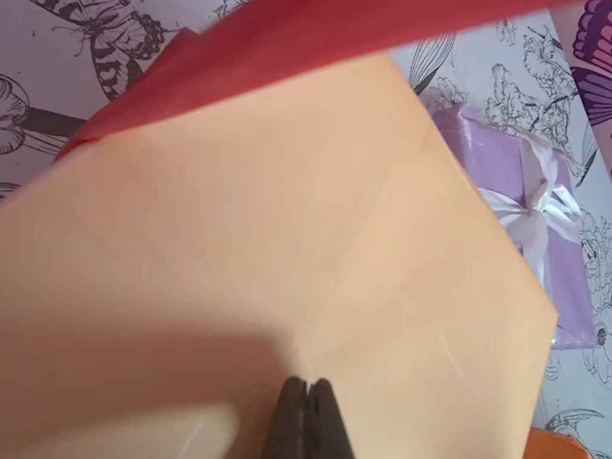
When pixel column 48, row 187 and pixel column 572, row 340 are compared by camera distance, the farther is pixel column 572, row 340.
The actual distance between pixel column 404, row 291 and pixel column 44, row 87 is close to 0.193 meters.
The estimated depth of pixel column 44, row 87 from the camera is 0.197 meters.
